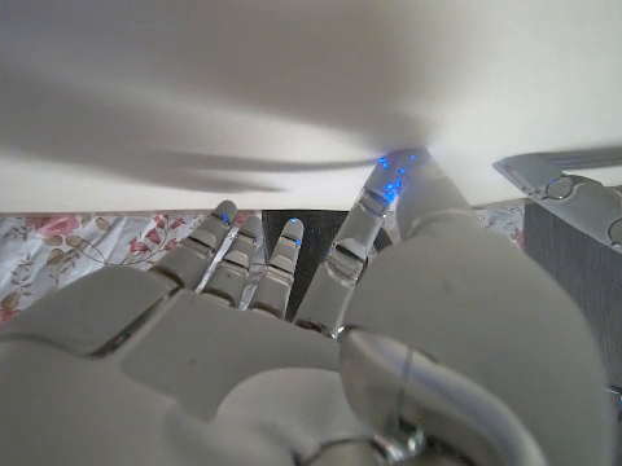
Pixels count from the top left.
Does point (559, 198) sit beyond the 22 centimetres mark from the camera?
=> No
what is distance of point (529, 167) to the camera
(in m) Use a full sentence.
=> Measured from the camera, point (529, 167) is 0.162 metres away.
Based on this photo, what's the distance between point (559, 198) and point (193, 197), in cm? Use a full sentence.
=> The distance of point (559, 198) from point (193, 197) is about 21.1 centimetres.
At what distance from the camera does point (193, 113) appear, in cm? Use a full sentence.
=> In camera coordinates, point (193, 113) has a depth of 9.1 centimetres.
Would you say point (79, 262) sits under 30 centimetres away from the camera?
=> No
